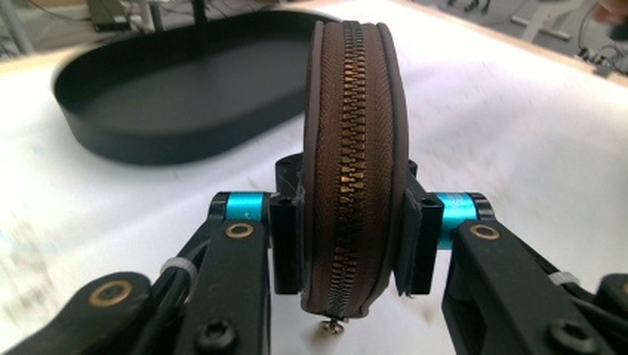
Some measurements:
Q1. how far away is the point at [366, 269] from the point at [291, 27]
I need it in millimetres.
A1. Around 374 mm.

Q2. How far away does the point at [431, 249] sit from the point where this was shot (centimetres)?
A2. Maybe 7.7 cm.

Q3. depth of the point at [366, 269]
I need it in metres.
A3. About 0.087 m.

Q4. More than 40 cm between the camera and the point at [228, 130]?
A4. no

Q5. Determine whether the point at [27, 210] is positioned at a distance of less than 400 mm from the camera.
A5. yes

